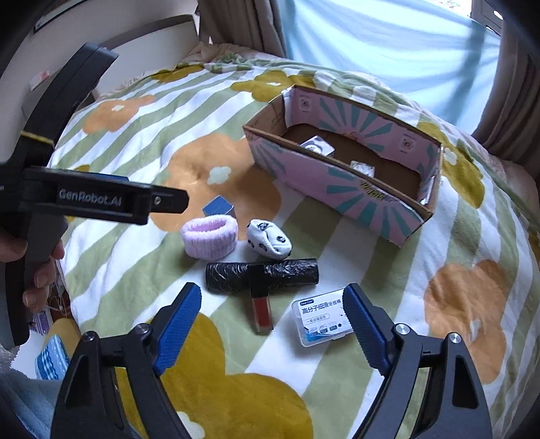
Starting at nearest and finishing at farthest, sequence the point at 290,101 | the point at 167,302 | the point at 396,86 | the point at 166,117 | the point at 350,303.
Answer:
1. the point at 350,303
2. the point at 167,302
3. the point at 290,101
4. the point at 166,117
5. the point at 396,86

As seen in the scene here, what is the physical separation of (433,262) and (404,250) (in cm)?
6.1

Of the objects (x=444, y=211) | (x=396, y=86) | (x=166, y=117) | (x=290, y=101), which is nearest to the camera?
(x=444, y=211)

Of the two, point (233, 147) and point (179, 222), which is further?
point (233, 147)

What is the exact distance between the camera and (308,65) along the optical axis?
58.6 cm

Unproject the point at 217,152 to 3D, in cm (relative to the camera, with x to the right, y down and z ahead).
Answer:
(-10.4, -15.6, 38.7)

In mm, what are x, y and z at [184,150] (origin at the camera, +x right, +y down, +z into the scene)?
(-184, -170, 395)

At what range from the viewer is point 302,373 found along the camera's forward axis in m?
0.19

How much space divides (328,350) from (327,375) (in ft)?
0.10

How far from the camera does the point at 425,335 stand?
206 millimetres

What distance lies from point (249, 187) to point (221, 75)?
61.8cm

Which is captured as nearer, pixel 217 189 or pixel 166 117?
pixel 217 189

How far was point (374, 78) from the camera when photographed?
0.51 meters

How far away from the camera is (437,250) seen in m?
0.27

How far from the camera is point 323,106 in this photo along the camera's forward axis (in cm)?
34.3

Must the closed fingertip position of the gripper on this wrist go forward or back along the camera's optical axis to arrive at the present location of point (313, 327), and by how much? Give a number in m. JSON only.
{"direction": "forward", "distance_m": 0.074}

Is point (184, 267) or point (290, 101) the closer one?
point (184, 267)

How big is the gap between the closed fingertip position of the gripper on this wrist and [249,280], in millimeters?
117

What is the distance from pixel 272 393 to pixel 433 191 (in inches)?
12.53

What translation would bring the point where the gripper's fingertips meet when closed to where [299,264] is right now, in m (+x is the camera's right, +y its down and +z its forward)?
(0.036, 0.006, 0.125)

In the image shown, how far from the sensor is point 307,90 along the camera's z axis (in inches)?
13.29

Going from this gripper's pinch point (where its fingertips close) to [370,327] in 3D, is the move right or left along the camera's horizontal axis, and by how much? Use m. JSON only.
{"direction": "right", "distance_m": 0.043}

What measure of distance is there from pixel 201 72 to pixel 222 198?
30.12 inches

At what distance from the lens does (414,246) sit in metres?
0.28

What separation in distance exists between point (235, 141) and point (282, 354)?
1.278ft

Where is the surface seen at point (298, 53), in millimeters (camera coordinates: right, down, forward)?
(149, -911, 771)

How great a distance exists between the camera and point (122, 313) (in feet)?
0.71
